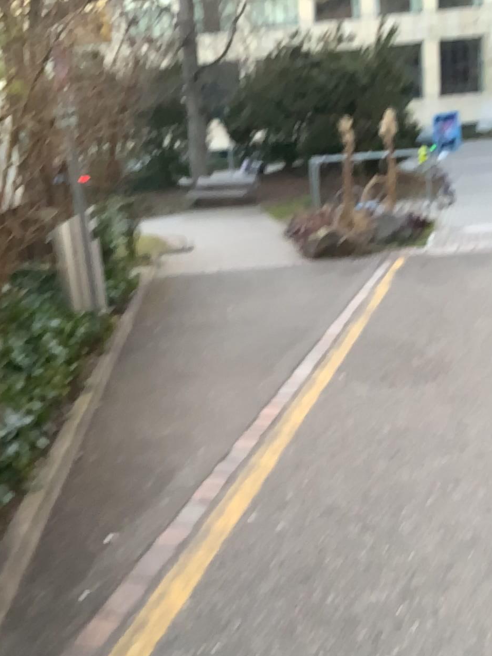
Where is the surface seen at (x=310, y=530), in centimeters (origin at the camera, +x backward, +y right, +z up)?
(-335, 26, -81)

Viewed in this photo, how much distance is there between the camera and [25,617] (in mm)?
2831

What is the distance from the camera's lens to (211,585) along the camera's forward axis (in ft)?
9.76

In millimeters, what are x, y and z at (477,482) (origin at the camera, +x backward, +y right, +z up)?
(-3678, 1006, -673)

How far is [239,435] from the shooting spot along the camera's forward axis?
4.57 metres

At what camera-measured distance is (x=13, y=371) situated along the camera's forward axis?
4.78 meters

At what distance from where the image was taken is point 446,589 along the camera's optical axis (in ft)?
9.16

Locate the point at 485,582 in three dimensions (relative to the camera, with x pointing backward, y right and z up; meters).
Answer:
(-2.82, 0.80, -0.85)

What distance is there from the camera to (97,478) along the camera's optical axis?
406 cm

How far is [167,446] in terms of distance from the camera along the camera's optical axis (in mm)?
4427

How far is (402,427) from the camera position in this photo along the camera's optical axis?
4.50 meters

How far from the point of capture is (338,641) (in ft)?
8.40
